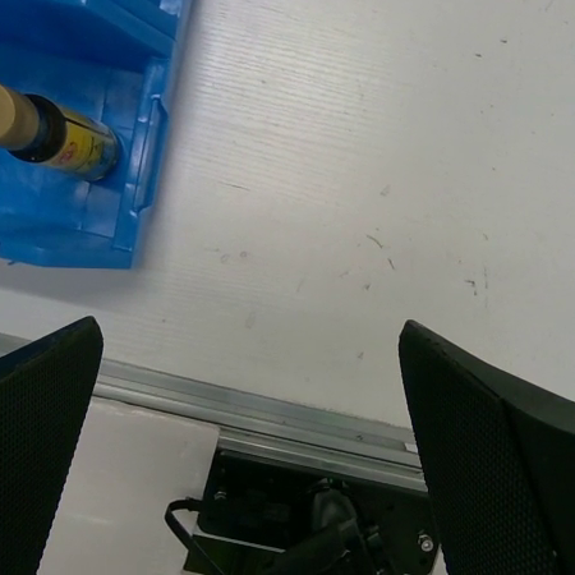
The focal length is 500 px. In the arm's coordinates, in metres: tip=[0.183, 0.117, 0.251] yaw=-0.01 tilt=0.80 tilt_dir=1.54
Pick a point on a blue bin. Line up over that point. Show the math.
Blue bin: pixel (92, 41)
Going straight down, the gripper lands at: (256, 270)
Error right in the picture ~ -0.103 m
Error up in the picture ~ 0.149 m
Picture right, in the arm's axes = (cos(yaw), sin(yaw)) = (cos(-0.01), sin(-0.01)) = (1.000, -0.010)
Picture up, in the arm's axes = (-sin(yaw), cos(yaw)) = (0.010, 1.000)
Move = error right * picture right + error up * picture up = -0.103 * (1.000, -0.010) + 0.149 * (0.010, 1.000) = (-0.102, 0.150) m
Goal = tip + move = (0.183, 0.117) + (-0.102, 0.150) = (0.081, 0.267) m
Distance to move = sqrt((-0.102)**2 + 0.150**2) = 0.181 m
Lined up before the move (within 0.02 m)? 0.181 >= 0.02, so no
